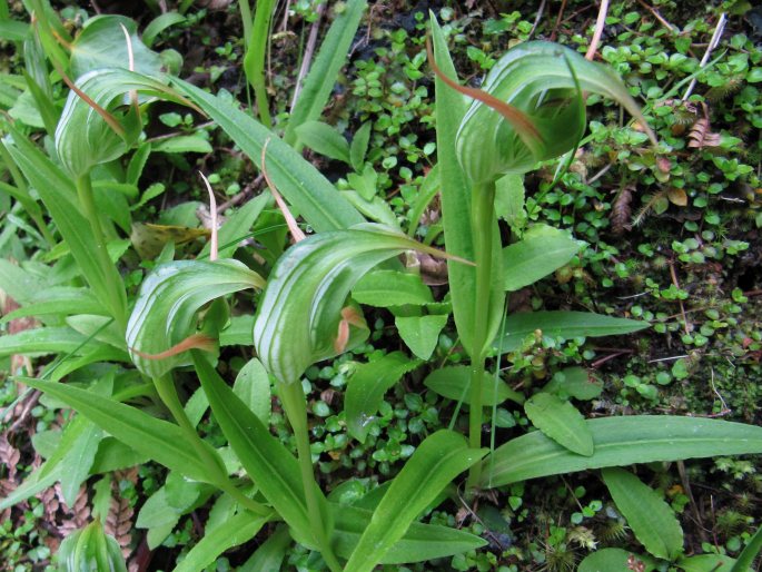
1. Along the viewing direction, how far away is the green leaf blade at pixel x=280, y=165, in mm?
343 mm
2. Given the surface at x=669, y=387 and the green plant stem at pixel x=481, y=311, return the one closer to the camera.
the green plant stem at pixel x=481, y=311
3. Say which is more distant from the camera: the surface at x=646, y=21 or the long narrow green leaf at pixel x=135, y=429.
the surface at x=646, y=21
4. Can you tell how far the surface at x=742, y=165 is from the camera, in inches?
13.8 in
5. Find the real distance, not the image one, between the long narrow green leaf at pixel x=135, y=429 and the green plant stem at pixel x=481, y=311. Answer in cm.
10.7 cm
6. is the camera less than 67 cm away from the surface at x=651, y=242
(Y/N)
Y
